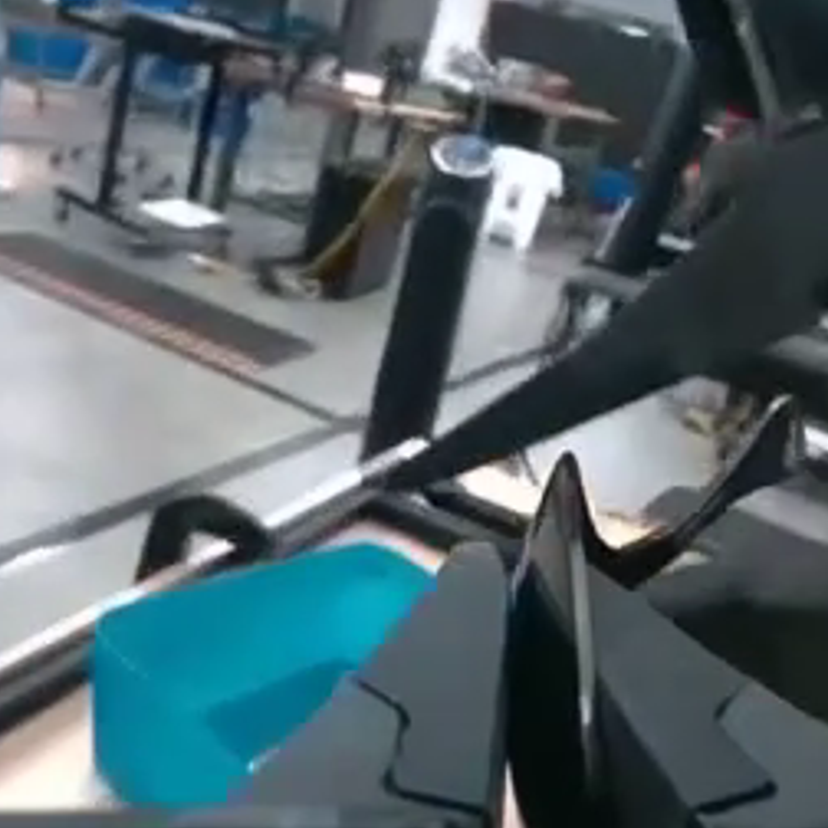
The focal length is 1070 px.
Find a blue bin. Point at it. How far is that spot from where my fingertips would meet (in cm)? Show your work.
Where the fingertips would meet: at (518, 590), depth ~ 11.0 cm
Blue bin: at (225, 655), depth ~ 50.2 cm
Ahead = object depth - fingertip depth = 50.2 - 11.0 = 39.2 cm
Right of the fingertips ~ -10.2 cm
Down from the fingertips ~ 9.9 cm
Straight-line distance = sqrt(ahead**2 + right**2 + down**2) = sqrt(39.2**2 + (-10.2)**2 + 9.9**2) = 41.7 cm
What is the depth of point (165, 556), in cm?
62.1
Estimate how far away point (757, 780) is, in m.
0.061
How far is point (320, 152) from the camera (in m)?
5.010
